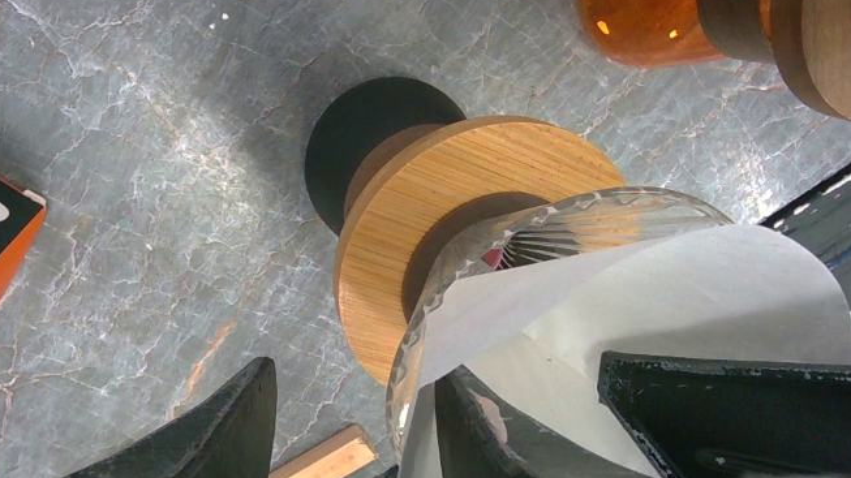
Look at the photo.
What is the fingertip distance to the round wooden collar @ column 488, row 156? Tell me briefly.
About 7.0cm from the round wooden collar @ column 488, row 156.

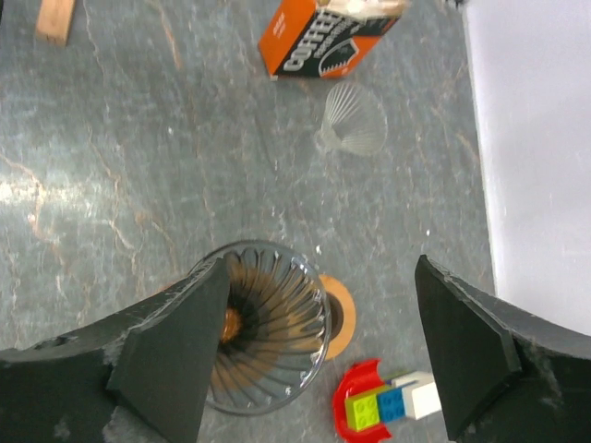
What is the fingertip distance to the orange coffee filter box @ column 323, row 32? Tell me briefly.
About 39.2cm from the orange coffee filter box @ column 323, row 32.

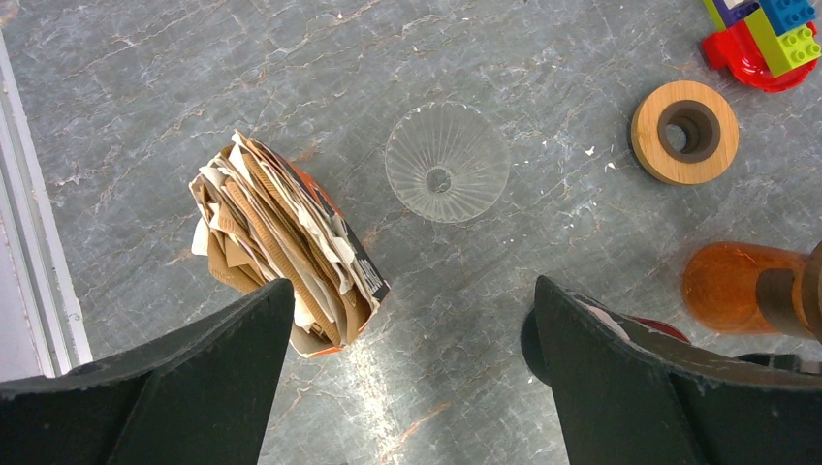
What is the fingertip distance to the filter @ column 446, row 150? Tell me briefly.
About 24.4cm from the filter @ column 446, row 150.

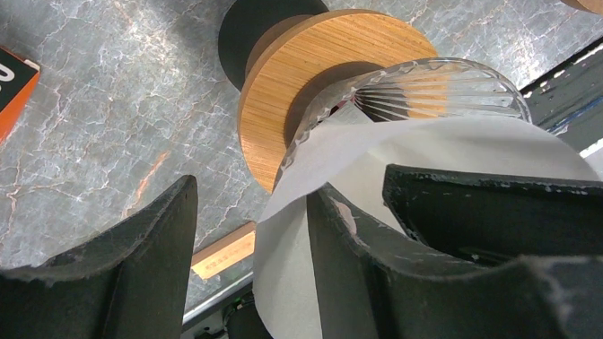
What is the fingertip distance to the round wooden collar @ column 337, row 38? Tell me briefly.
About 6.8cm from the round wooden collar @ column 337, row 38.

